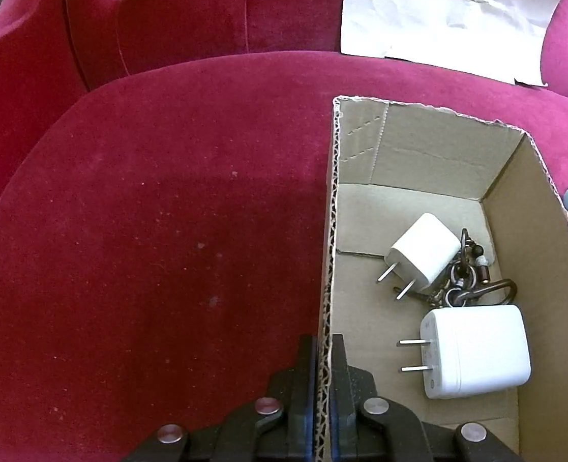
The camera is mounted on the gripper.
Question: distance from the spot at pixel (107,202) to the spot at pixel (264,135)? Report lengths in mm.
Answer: ~137 mm

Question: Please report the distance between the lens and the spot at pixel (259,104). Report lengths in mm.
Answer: ~275 mm

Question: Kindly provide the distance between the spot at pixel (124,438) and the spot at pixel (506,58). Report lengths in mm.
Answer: ~561 mm

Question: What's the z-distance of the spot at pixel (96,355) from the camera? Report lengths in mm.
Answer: ~150 mm

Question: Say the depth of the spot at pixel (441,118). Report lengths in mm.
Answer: ~151 mm

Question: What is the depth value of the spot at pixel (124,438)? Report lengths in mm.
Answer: ~123 mm

